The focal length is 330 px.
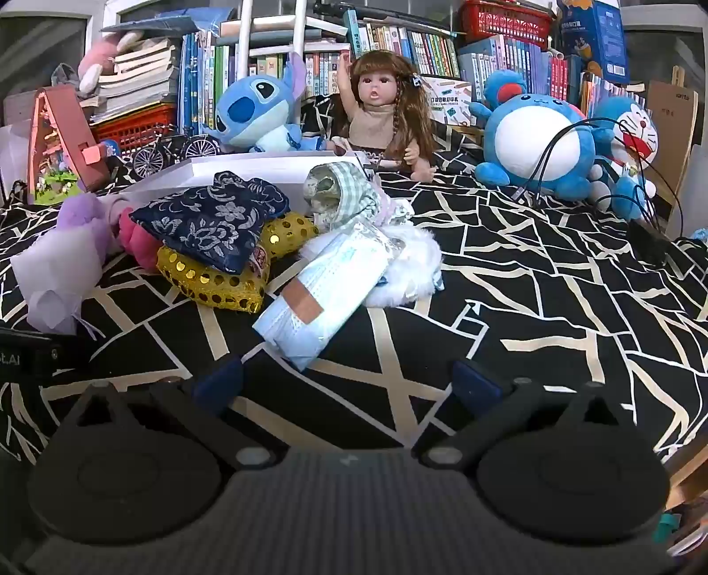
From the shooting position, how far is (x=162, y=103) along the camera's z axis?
19.86 inches

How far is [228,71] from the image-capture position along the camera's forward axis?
0.542m

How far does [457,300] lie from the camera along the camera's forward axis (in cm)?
21.3

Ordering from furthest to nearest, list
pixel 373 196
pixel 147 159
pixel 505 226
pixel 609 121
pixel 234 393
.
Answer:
pixel 147 159, pixel 609 121, pixel 505 226, pixel 373 196, pixel 234 393

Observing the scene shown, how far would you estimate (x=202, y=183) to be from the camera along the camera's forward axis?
1.525 ft

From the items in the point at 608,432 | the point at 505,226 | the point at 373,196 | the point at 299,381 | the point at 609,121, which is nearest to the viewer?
the point at 608,432

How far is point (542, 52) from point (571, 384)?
2.526 feet

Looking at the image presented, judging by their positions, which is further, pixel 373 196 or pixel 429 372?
pixel 373 196

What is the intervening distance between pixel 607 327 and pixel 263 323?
23.0 cm

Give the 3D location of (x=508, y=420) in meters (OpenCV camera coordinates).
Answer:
(0.040, 0.034, 0.071)

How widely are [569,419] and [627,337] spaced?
0.175 m

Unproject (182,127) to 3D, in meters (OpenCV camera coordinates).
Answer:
(-0.349, -0.325, 0.569)

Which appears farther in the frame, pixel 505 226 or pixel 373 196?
pixel 505 226

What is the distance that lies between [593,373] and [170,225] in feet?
0.844

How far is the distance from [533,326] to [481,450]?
15.4cm

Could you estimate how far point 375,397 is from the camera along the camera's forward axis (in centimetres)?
14.5

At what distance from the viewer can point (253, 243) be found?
0.176 m

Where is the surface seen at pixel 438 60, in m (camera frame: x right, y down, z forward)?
(0.193, -0.485, 0.581)

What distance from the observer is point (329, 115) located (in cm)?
58.2

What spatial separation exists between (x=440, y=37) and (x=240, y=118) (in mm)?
467

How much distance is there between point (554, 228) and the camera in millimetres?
352

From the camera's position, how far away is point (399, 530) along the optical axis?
42mm

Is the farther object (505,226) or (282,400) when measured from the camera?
(505,226)
